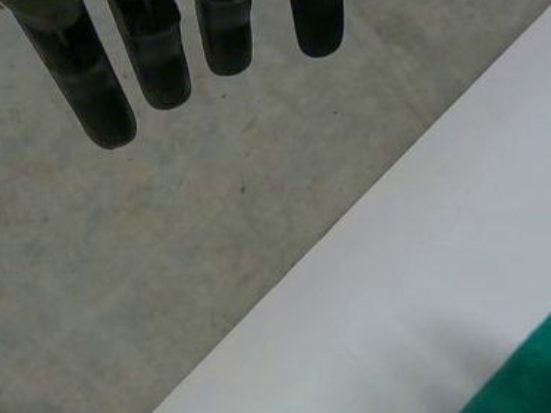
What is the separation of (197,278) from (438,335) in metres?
0.354

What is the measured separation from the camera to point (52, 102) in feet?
1.940

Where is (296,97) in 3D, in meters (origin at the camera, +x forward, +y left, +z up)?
(0.629, -0.023, 0.114)

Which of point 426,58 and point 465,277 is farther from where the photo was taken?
point 426,58

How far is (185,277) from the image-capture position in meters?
0.632

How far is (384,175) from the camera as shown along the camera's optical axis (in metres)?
0.653

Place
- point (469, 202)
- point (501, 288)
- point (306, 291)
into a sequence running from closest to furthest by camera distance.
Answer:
point (501, 288) < point (469, 202) < point (306, 291)

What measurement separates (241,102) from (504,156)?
0.286 metres

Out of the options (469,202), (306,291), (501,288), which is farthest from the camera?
(306,291)

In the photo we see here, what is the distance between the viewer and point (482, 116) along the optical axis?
0.549m

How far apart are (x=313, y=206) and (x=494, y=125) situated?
0.218m

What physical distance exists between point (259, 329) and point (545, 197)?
0.320 meters

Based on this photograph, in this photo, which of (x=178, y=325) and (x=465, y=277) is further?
(x=178, y=325)

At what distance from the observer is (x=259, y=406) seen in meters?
0.440

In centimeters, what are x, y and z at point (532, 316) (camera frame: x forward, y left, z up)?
(28.1, -13.2, -5.6)

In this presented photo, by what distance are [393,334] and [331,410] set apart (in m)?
0.064

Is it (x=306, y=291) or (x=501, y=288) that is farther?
(x=306, y=291)

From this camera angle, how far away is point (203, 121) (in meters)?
0.616

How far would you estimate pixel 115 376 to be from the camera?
633 mm

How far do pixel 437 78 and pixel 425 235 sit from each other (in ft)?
0.899

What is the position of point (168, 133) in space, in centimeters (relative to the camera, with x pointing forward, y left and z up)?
(61.2, 10.7, 7.3)

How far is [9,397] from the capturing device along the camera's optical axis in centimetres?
61.7

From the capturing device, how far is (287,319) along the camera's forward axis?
539 millimetres
